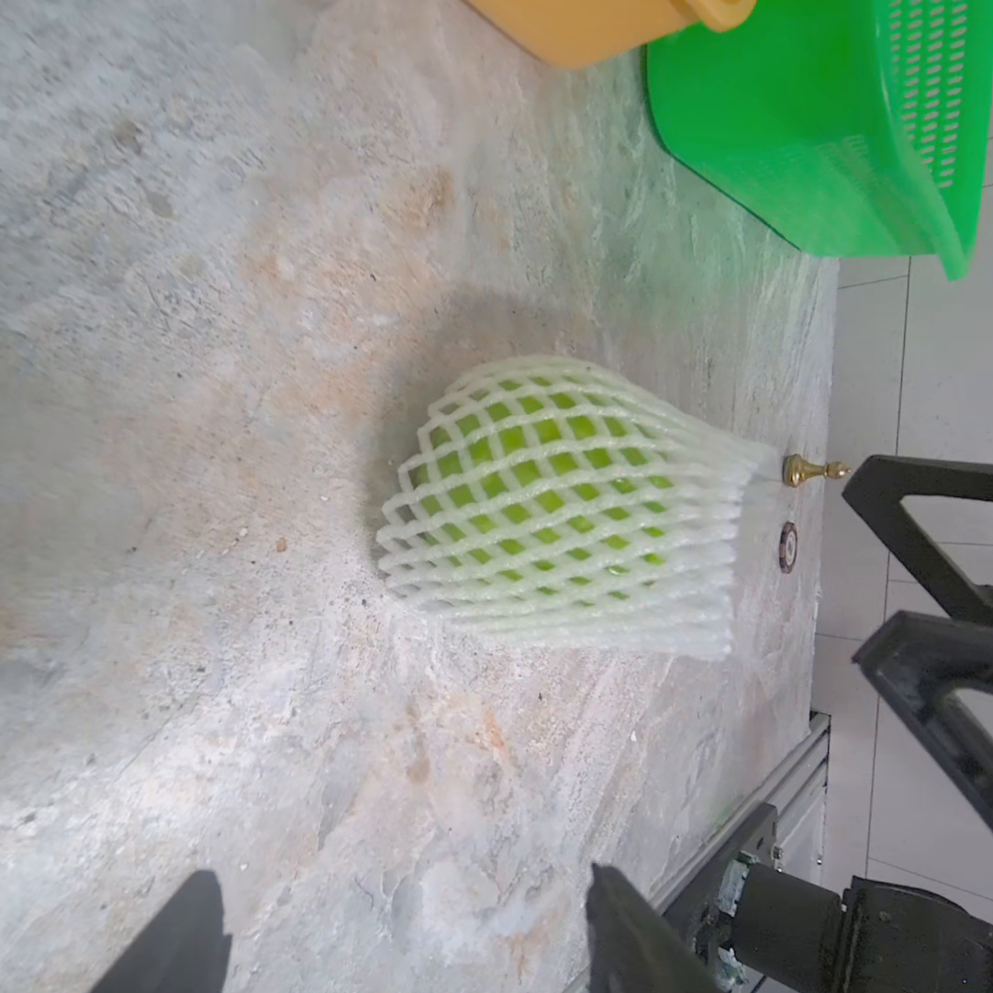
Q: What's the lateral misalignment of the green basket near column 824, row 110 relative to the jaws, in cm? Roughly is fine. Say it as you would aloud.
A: right by sixteen centimetres
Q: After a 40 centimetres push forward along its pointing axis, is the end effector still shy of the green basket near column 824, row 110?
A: no
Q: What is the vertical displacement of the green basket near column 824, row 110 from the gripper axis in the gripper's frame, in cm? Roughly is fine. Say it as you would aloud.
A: up by twelve centimetres
